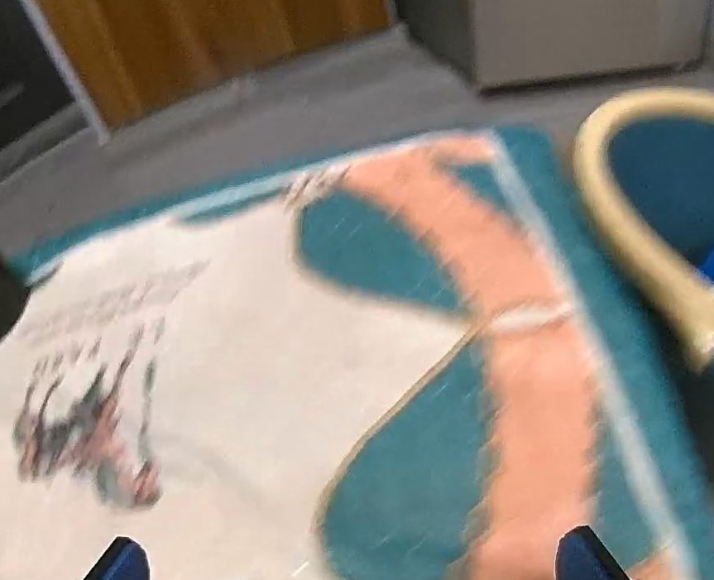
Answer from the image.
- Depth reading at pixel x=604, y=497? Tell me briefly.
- Around 17.9 cm.
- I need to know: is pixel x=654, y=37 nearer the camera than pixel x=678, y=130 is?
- nope
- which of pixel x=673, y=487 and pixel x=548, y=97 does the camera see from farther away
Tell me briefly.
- Pixel x=548, y=97, I'd say.
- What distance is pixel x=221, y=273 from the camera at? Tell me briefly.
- Close to 31.9 cm.
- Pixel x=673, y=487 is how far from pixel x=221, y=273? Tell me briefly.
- Roughly 28.0 cm in a straight line.
